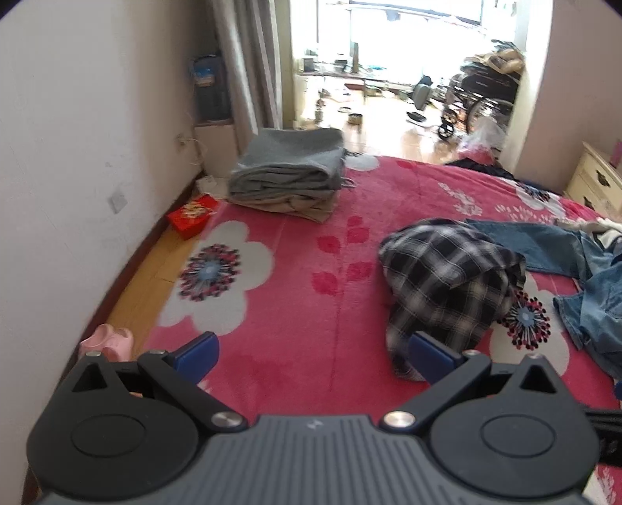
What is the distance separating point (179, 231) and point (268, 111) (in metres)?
0.975

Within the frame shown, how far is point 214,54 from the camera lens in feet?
4.416

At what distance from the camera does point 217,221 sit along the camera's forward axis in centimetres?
60.4

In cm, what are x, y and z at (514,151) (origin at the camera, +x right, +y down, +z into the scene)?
(127.0, -65.1, 143.3)

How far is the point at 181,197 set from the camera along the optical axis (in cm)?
148.9

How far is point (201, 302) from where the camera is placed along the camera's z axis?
460mm

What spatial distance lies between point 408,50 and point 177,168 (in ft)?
7.977

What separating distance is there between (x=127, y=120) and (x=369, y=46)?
242.7 cm

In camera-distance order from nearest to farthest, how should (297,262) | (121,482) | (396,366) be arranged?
(121,482)
(396,366)
(297,262)

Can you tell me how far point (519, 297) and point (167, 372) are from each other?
1.888ft

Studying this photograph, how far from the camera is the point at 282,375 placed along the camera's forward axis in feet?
1.233

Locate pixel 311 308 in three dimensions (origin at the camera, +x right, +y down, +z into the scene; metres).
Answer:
(0.000, 0.087, 0.450)

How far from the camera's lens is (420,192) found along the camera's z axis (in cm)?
66.1

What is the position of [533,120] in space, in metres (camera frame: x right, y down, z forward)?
(1.281, -0.786, 1.202)

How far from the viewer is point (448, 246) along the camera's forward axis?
41.4cm

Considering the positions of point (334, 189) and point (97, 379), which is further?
point (334, 189)

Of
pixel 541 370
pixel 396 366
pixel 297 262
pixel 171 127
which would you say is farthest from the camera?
pixel 171 127

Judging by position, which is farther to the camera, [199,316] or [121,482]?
[199,316]

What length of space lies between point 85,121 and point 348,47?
254.5 cm

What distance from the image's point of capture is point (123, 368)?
78mm

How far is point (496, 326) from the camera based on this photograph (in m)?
0.408

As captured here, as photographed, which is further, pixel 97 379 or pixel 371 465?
pixel 97 379

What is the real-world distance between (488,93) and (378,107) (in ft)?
3.941
